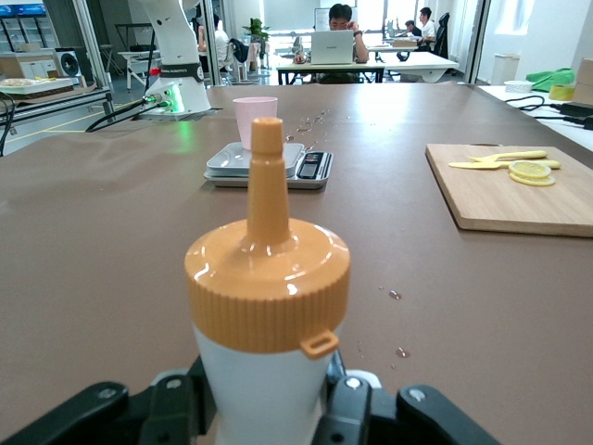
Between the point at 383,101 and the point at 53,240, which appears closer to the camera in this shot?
the point at 53,240

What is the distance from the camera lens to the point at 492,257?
0.389 metres

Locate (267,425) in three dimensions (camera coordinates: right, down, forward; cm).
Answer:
(-1.0, 6.5, 11.5)

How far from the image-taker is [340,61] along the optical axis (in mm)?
2713

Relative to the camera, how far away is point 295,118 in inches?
41.01

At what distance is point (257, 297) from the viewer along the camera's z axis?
9.1 cm

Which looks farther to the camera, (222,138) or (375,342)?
(222,138)

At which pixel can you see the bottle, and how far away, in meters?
[267,362], 0.099 meters

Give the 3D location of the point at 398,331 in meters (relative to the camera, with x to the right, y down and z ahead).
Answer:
(0.083, 0.089, 0.297)

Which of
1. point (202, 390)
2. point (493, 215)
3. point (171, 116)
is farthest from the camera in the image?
point (171, 116)

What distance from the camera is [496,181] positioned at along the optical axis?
21.07 inches

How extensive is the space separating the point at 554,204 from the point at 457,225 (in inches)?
5.32

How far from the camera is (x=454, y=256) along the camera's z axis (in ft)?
1.281

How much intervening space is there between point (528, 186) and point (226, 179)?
44.9 centimetres

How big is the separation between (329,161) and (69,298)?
430 millimetres

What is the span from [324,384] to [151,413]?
2.23 inches

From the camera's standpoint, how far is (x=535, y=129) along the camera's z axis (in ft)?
2.799

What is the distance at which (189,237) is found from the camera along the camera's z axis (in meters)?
0.444
